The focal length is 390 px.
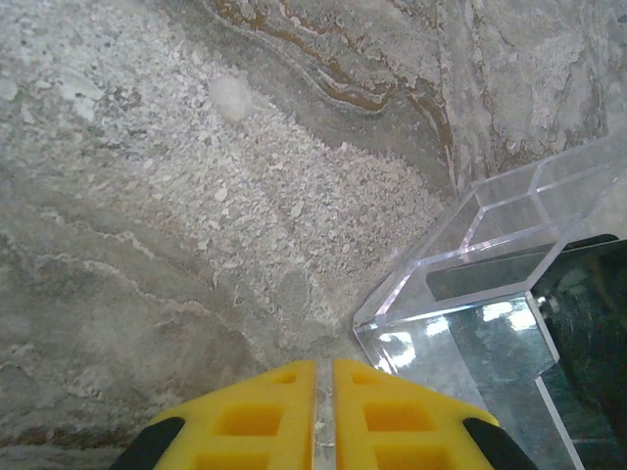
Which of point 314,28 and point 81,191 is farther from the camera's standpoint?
point 314,28

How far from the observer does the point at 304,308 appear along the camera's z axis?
0.349ft

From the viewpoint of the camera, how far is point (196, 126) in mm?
95

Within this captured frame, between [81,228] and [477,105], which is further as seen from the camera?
[477,105]

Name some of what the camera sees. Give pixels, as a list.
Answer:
- clear stand (470, 235)

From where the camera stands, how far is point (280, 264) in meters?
0.10

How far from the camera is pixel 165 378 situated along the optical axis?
0.269ft

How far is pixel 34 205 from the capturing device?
7.2 centimetres

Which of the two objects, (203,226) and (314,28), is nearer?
(203,226)

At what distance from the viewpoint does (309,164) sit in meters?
0.12

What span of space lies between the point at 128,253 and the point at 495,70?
0.664 feet

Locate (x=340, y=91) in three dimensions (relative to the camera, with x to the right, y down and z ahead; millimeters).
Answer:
(7, -48, 128)

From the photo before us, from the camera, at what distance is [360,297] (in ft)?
0.39

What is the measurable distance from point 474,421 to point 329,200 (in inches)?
2.87

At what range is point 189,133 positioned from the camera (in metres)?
0.09

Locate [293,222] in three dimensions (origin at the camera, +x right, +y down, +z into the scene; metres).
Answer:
(-0.007, -0.004, 0.108)

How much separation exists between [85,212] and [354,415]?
2.55 inches

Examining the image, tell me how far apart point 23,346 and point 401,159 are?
12.2 centimetres
